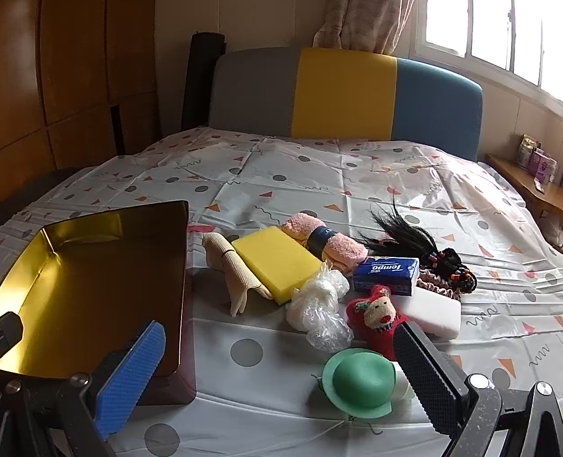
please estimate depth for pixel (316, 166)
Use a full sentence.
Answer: The estimated depth of pixel (316, 166) from the camera is 0.675m.
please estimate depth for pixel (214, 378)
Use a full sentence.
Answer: The estimated depth of pixel (214, 378) from the camera is 0.213m.
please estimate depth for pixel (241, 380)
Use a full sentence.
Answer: The estimated depth of pixel (241, 380) from the camera is 0.215m.
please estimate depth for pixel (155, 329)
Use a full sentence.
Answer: The estimated depth of pixel (155, 329) from the camera is 0.096m.
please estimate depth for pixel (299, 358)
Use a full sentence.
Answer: The estimated depth of pixel (299, 358) from the camera is 0.239m.
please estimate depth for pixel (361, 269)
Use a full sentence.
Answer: The estimated depth of pixel (361, 269) from the camera is 0.315m.
